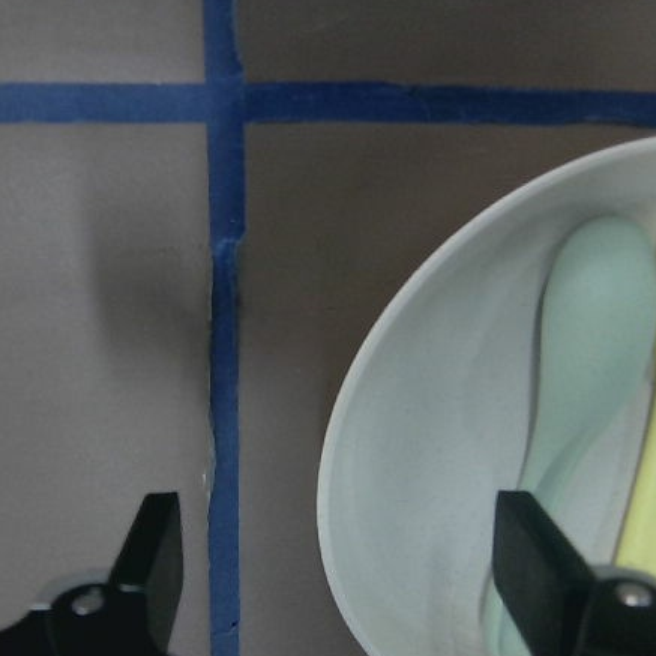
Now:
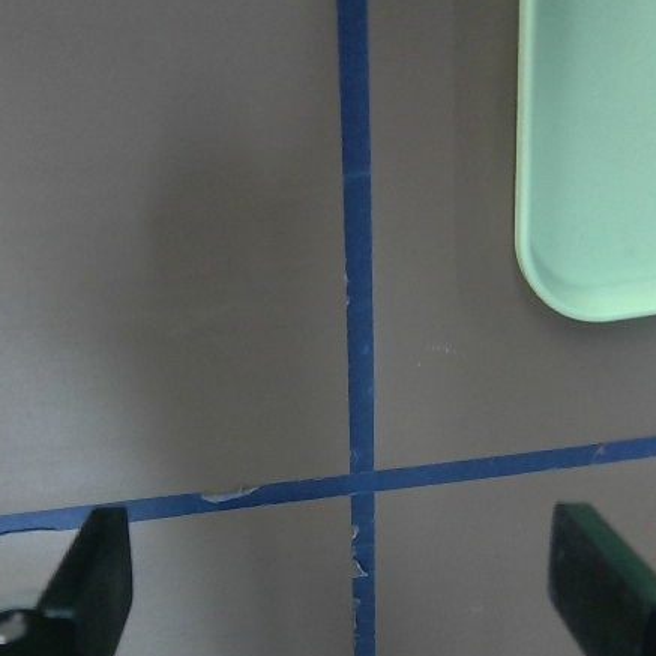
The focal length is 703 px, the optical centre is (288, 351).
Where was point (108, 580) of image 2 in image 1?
on the gripper
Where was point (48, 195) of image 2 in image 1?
out of view
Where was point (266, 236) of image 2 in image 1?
out of view
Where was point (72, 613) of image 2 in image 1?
on the gripper
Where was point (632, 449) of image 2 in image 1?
out of view
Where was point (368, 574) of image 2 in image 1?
out of view
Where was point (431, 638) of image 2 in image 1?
out of view
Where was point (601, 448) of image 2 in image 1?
out of view
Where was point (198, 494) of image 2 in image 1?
out of view
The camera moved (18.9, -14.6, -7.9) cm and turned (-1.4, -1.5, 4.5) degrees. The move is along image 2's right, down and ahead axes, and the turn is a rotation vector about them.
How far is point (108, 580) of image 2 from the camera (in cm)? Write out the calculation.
In image 1: it moves with the camera, so can't triangulate
Depth ≈ 12.7 cm
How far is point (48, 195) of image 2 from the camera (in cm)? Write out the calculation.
In image 1: out of view, so can't triangulate
Depth ≈ 22.9 cm
